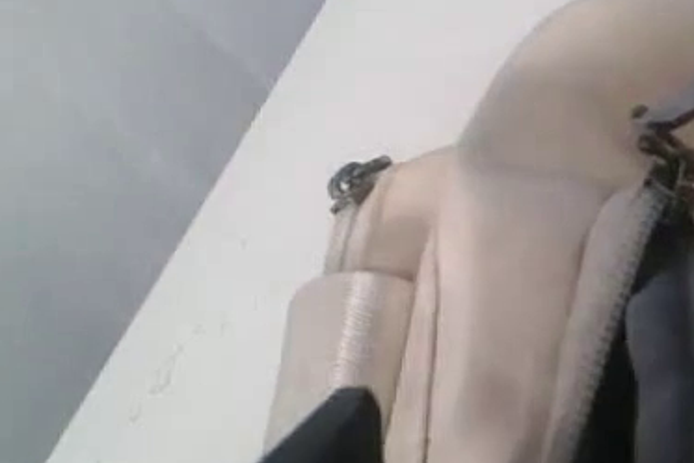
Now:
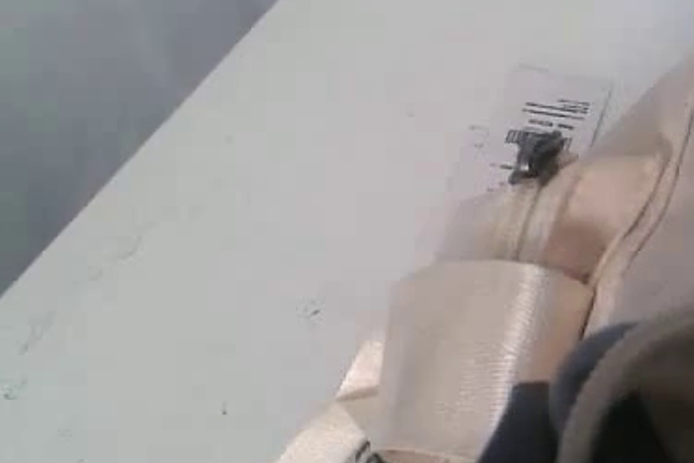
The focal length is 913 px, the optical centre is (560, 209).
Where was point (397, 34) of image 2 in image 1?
[364, 135]
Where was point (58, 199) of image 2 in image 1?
[72, 384]
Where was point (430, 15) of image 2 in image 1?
[394, 108]
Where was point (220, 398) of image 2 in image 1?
out of view
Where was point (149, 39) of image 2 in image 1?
[129, 202]
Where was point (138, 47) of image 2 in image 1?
[119, 212]
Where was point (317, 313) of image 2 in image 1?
hidden
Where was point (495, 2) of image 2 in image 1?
[456, 78]
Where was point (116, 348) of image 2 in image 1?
out of view
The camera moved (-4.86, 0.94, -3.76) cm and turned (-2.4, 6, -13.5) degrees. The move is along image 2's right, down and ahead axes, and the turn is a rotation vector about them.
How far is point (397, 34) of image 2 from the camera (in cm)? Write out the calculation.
Same point in image 1: (364, 135)
Lens distortion: small
With the camera's turn undone = (364, 135) rotated by (2.4, -6, 13.5) degrees = (289, 37)
Disparity in x = 289 - 397 = -108 px
Pixels from centre = 289 - 560 = -271 px
Depth = (focal length × move right - pixels from centre × move ahead) / disparity = (913 × (-4.86) - (-271) × (-3.76)) / (-108) = (-4437.18 - 1018.96) / (-108) = -5456.14 / (-108) = 50.5 cm
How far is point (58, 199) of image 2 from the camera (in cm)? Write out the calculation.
Same point in image 1: (72, 384)
Lens distortion: too large to triangulate
Estimated depth ≈ 49.6 cm
